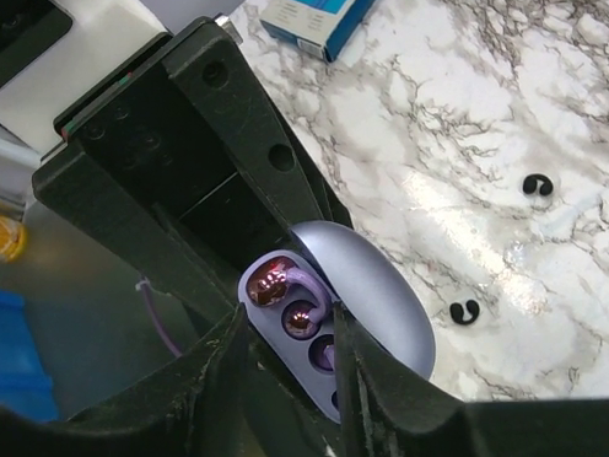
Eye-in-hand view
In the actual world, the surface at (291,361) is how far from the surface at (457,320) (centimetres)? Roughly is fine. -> 33 cm
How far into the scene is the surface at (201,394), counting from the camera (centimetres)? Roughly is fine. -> 9 cm
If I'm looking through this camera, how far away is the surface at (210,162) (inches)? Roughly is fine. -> 7 in
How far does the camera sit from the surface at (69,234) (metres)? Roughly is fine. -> 0.69 m
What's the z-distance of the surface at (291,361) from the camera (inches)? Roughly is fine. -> 6 in
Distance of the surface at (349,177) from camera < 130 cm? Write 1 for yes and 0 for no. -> 1
